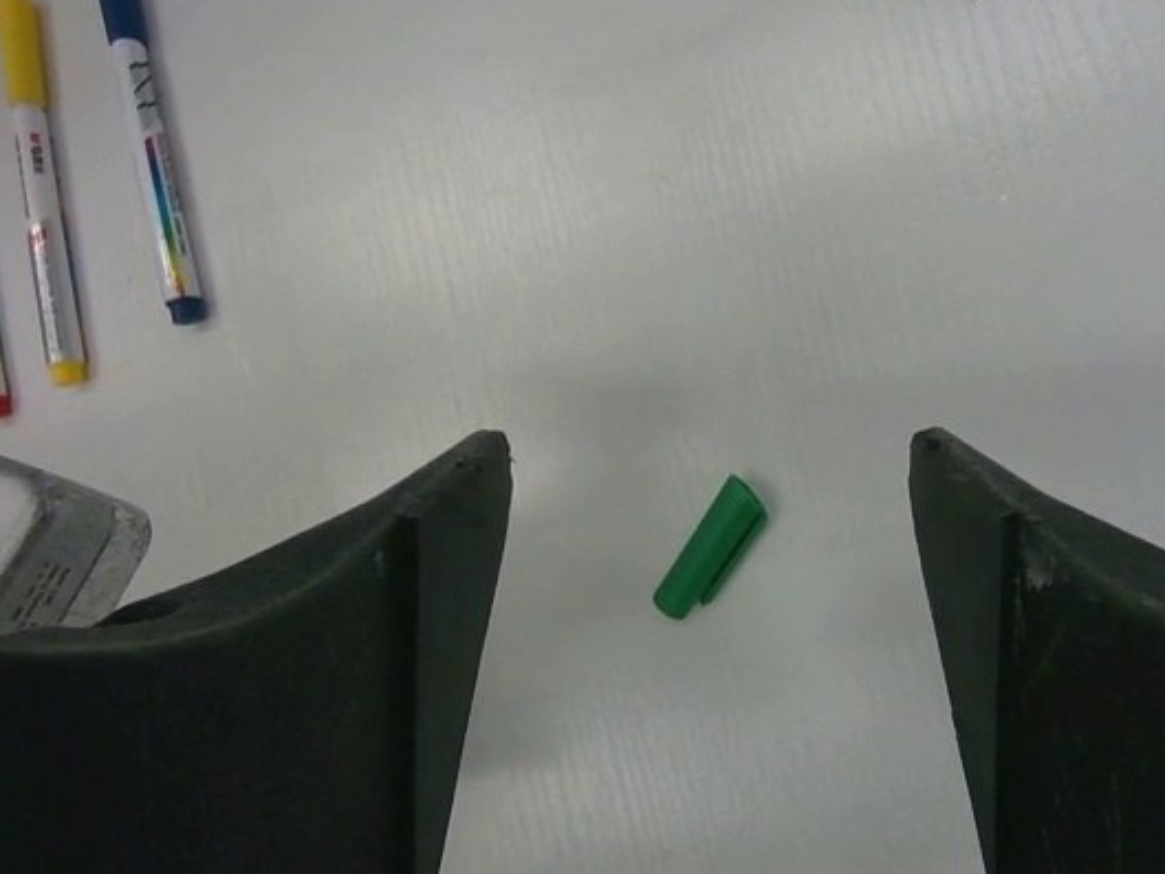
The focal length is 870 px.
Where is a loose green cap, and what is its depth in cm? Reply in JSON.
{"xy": [710, 547], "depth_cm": 23.1}
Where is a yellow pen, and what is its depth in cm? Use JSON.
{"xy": [38, 181], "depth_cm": 30.1}
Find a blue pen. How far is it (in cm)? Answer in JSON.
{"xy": [144, 122], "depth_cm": 28.9}
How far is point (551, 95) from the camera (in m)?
0.258
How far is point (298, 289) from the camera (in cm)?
27.9
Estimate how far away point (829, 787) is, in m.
0.228
